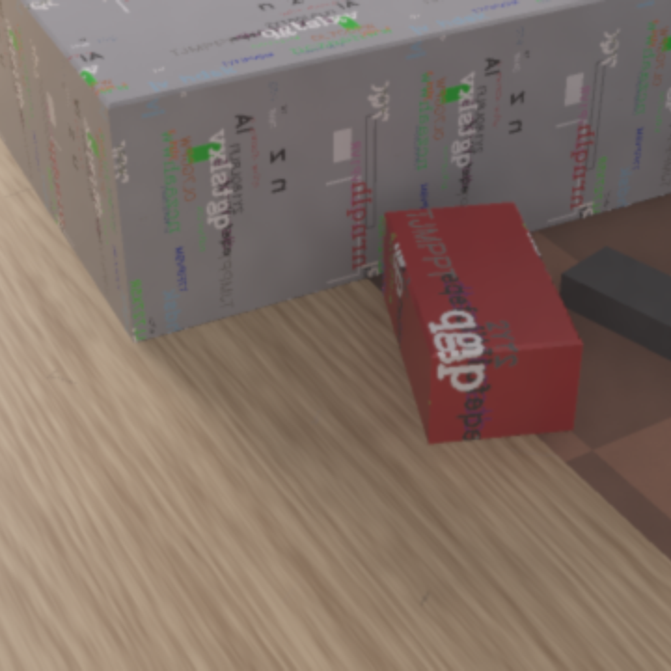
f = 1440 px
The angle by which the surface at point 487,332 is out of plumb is 90 deg.
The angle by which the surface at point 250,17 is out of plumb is 90 deg.
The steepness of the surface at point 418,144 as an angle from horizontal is 90 deg.
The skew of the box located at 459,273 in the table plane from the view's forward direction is 8 deg.
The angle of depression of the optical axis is 35 deg.
